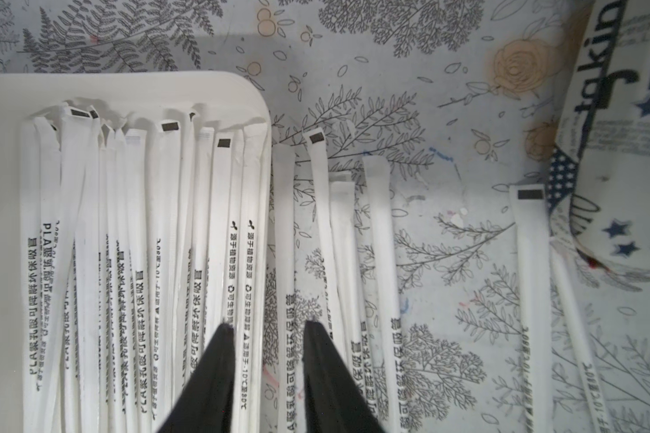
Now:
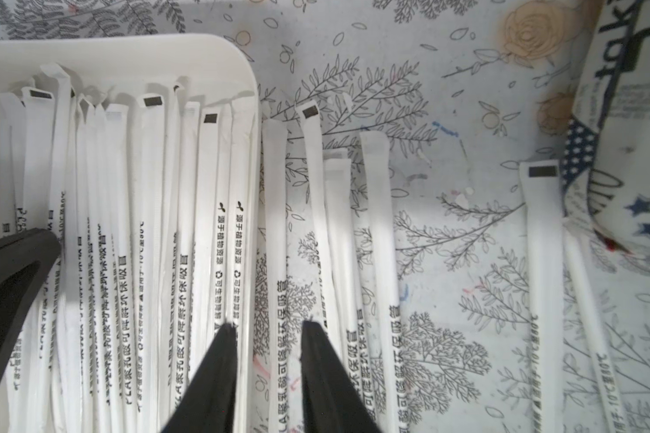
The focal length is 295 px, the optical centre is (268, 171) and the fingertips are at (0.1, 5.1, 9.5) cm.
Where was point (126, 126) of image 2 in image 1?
[145, 149]
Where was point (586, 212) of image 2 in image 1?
[568, 233]
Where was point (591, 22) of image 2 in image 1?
[571, 59]
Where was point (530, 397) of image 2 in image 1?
[523, 404]
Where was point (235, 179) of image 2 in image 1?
[247, 199]
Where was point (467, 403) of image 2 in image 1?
[465, 410]
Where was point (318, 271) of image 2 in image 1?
[324, 286]
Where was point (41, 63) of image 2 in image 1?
[69, 94]
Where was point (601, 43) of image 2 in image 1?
[579, 81]
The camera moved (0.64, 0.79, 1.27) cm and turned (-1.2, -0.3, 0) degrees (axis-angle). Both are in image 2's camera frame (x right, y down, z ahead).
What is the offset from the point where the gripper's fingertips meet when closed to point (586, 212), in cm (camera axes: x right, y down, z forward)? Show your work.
Same point in image 1: (568, 233)
Lens distortion: small
Corrected for the turn = (568, 233) rotated by (1.2, 0.3, 0) degrees = (570, 227)
Disparity in x = 570 - 586 = -16 px
Pixels from centre = 570 - 268 = 302 px
Depth = (focal length × move right - pixels from centre × move ahead) / disparity = (295 × 0.64 - 302 × 1.27) / (-16) = (188.8 - 383.54) / (-16) = -194.74 / (-16) = 12.2 cm
Right of the camera = (x - centre x) × depth / focal length = (586 - 268) × 12.2 / 295 = 13.2 cm
Down from the camera = (y - centre y) × depth / focal length = (212 - 171) × 12.2 / 295 = 1.7 cm
From the fingertips = (right, down, depth) - fingertips = (13.2, 1.7, 12.2) - (0.1, 5.1, 9.5) = (13.1, -3.4, 2.7) cm
Between the fingers? no
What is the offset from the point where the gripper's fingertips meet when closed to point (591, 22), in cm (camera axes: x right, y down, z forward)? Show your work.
Same point in image 1: (571, 59)
Lens distortion: small
Corrected for the turn = (571, 59) rotated by (1.2, 0.3, 0) degrees = (577, 51)
Disparity in y = 51 - 22 = 29 px
Pixels from centre = 51 - 171 = -120 px
Depth = (focal length × move down - pixels from centre × move ahead) / disparity = (295 × 0.79 - (-120) × 1.27) / 29 = (233.05 - (-152.4)) / 29 = 385.45 / 29 = 13.3 cm
Right of the camera ≈ 14.6 cm
Down from the camera ≈ -6.3 cm
From the fingertips = (right, down, depth) - fingertips = (14.6, -6.3, 13.3) - (0.1, 5.1, 9.5) = (14.5, -11.4, 3.8) cm
Between the fingers? no
